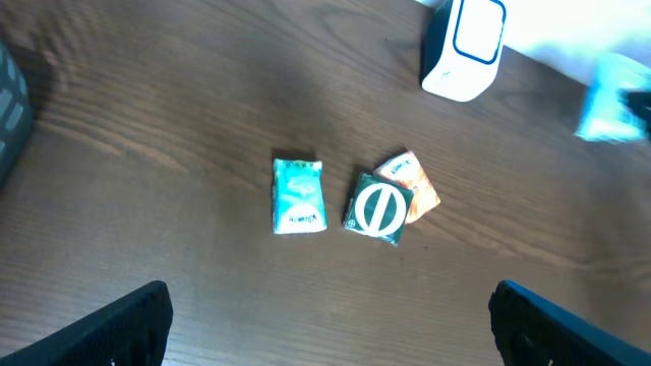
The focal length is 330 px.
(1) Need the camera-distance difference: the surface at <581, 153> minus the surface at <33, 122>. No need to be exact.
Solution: Just about 264mm.
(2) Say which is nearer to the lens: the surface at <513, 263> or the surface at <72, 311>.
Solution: I'd say the surface at <72, 311>.
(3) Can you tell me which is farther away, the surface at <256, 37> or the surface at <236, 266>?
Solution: The surface at <256, 37> is further away.
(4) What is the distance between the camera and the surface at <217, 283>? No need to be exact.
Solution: 319mm from the camera.
